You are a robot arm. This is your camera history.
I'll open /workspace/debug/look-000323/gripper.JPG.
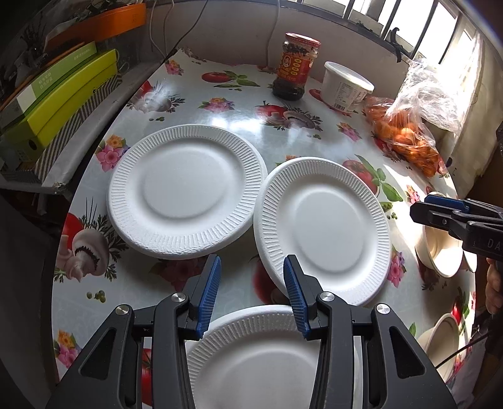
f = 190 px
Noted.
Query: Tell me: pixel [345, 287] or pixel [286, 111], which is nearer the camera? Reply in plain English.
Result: Looks like pixel [345, 287].
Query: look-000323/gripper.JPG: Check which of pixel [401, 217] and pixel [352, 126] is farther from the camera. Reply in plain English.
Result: It would be pixel [352, 126].
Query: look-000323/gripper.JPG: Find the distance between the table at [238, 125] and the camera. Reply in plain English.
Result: About 26.2 centimetres from the camera.
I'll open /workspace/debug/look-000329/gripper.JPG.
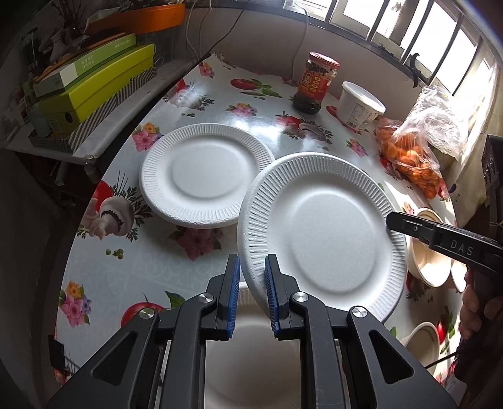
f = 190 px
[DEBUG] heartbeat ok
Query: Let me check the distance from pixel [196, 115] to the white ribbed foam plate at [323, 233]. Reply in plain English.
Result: I get 28.5 centimetres.
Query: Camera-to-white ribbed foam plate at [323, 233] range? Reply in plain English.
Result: About 15.6 centimetres.
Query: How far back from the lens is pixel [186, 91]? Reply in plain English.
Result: Estimated at 31.5 centimetres.
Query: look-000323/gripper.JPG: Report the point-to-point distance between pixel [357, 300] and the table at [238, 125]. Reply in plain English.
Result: Around 26.8 centimetres.
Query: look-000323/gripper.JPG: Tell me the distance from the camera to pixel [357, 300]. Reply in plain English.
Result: Its depth is about 15.5 centimetres.
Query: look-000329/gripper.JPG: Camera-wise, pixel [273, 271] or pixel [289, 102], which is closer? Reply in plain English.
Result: I'd say pixel [273, 271].
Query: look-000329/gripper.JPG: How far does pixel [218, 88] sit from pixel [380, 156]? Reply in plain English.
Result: I'd say 39.8 centimetres.
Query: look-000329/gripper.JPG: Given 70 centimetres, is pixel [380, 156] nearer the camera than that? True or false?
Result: true
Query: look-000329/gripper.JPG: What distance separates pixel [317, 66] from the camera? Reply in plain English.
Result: Depth: 27.3 centimetres.
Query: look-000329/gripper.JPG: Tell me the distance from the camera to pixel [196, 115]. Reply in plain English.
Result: Its depth is about 30.2 centimetres.
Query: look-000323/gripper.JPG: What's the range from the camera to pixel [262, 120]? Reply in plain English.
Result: About 27.7 centimetres.
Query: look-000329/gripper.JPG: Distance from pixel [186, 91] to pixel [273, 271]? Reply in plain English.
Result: Approximately 37.0 centimetres.
